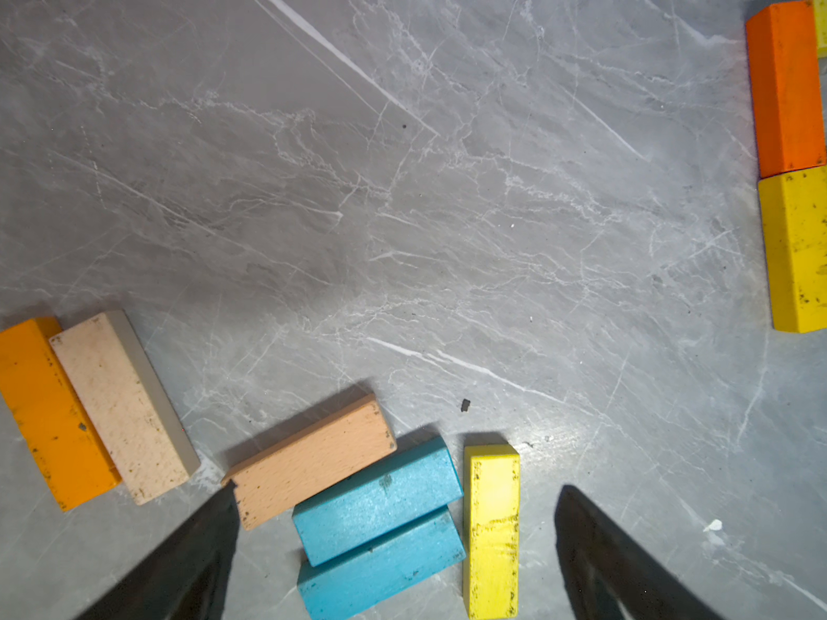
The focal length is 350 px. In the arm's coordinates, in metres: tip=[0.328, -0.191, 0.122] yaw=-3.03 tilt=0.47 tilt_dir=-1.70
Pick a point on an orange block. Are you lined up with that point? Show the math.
Orange block: at (30, 377)
Going straight down, the gripper lands at: (380, 406)
Error right in the picture: about -0.168 m
Error up in the picture: about 0.019 m
Picture right, in the arm's axes = (cos(yaw), sin(yaw)) = (cos(-3.03), sin(-3.03)) = (-0.994, -0.111)
Picture up, in the arm's axes = (-sin(yaw), cos(yaw)) = (0.111, -0.994)
Move = error right * picture right + error up * picture up = -0.168 * (-0.994, -0.111) + 0.019 * (0.111, -0.994) = (0.169, 0.000) m
Target = tip + move = (0.328, -0.191) + (0.169, 0.000) = (0.497, -0.191) m
Length of the move = sqrt(0.169^2 + 0.000^2) = 0.169 m
Lined up (within 0.02 m)? 0.169 >= 0.02, so no
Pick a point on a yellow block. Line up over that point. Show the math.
Yellow block: at (489, 462)
Going straight down, the gripper lands at: (380, 406)
Error right in the picture: about 0.061 m
Error up in the picture: about -0.032 m
Picture right, in the arm's axes = (cos(yaw), sin(yaw)) = (cos(-3.03), sin(-3.03)) = (-0.994, -0.111)
Picture up, in the arm's axes = (-sin(yaw), cos(yaw)) = (0.111, -0.994)
Move = error right * picture right + error up * picture up = 0.061 * (-0.994, -0.111) + (-0.032) * (0.111, -0.994) = (-0.064, 0.025) m
Target = tip + move = (0.328, -0.191) + (-0.064, 0.025) = (0.264, -0.166) m
Length of the move = sqrt((-0.064)^2 + 0.025^2) = 0.069 m
Lined up before moving (within 0.02 m)? 0.069 >= 0.02, so no
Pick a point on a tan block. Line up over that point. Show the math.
Tan block: at (99, 350)
Going straight down, the gripper lands at: (380, 406)
Error right in the picture: about -0.136 m
Error up in the picture: about 0.030 m
Picture right, in the arm's axes = (cos(yaw), sin(yaw)) = (cos(-3.03), sin(-3.03)) = (-0.994, -0.111)
Picture up, in the arm's axes = (-sin(yaw), cos(yaw)) = (0.111, -0.994)
Move = error right * picture right + error up * picture up = -0.136 * (-0.994, -0.111) + 0.030 * (0.111, -0.994) = (0.139, -0.015) m
Target = tip + move = (0.328, -0.191) + (0.139, -0.015) = (0.467, -0.206) m
Length of the move = sqrt(0.139^2 + (-0.015)^2) = 0.140 m
Lined up before moving (within 0.02 m)? 0.140 >= 0.02, so no
